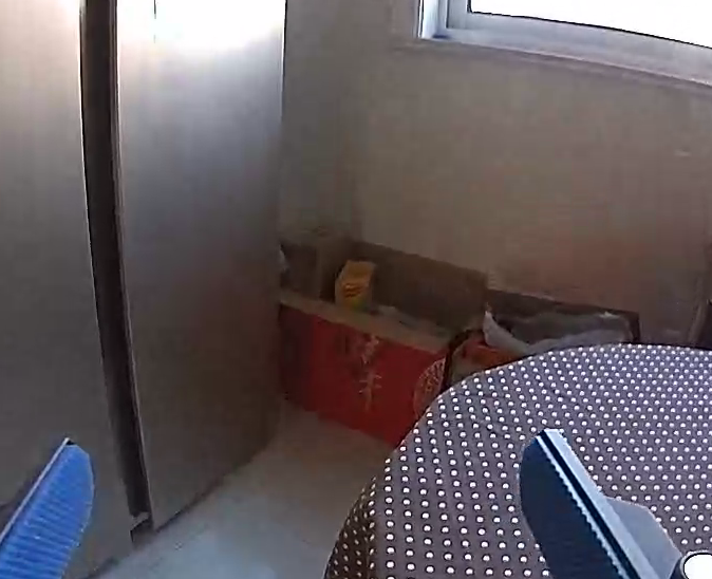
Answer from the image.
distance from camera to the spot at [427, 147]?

around 156.9 cm

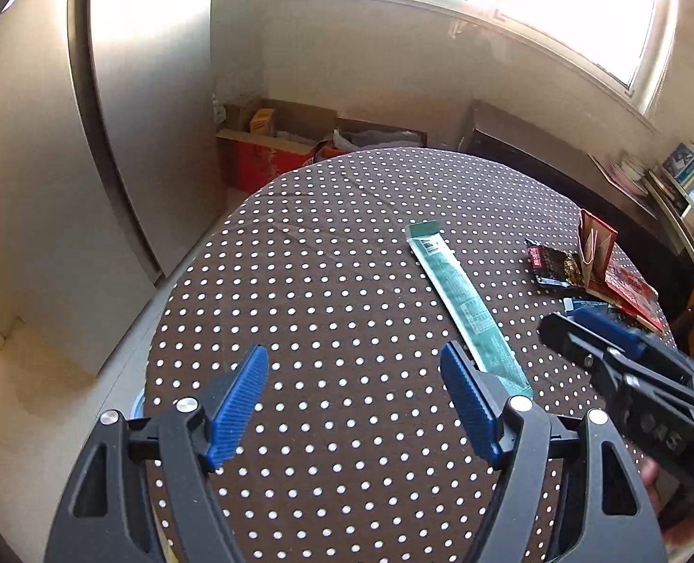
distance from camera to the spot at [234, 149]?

around 112.4 cm

